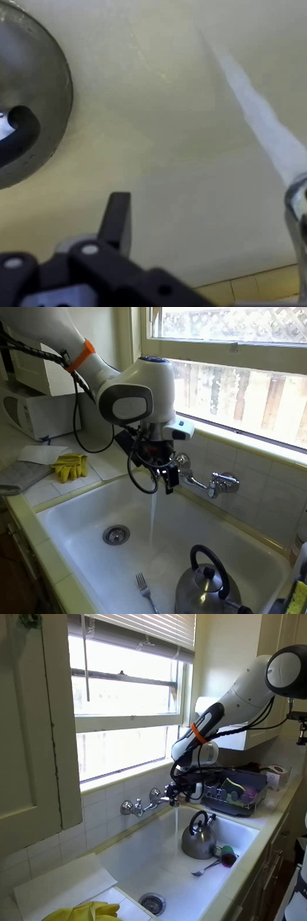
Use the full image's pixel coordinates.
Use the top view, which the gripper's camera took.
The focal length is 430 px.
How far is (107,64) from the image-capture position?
1.585 feet

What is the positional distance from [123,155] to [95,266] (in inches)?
16.63

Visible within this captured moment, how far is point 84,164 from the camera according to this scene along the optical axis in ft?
1.741

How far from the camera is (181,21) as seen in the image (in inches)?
18.43

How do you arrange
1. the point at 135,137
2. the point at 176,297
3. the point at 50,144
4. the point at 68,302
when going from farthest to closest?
the point at 135,137
the point at 50,144
the point at 68,302
the point at 176,297

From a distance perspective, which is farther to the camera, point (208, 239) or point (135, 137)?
point (135, 137)

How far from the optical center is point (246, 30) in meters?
0.476

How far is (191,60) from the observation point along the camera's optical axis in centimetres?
48.6

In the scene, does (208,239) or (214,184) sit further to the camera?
(214,184)

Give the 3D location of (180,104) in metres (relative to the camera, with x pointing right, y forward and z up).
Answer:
(0.032, 0.506, 0.058)

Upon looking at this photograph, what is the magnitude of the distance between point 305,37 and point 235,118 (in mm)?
120

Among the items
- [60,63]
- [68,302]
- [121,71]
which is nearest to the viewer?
[68,302]

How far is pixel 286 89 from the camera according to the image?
50.5cm

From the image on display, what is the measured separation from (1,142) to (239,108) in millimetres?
298

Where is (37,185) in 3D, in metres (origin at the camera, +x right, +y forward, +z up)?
(-0.145, 0.539, -0.040)

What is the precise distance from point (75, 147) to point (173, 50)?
6.48 inches

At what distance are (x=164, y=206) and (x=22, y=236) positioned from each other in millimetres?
179

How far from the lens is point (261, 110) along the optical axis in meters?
0.514

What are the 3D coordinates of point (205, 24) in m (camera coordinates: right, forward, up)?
(0.058, 0.471, 0.142)

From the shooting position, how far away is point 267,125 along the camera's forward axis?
520 millimetres

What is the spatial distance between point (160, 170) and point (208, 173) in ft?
0.196

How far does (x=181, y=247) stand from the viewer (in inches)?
17.68

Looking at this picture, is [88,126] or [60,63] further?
[88,126]
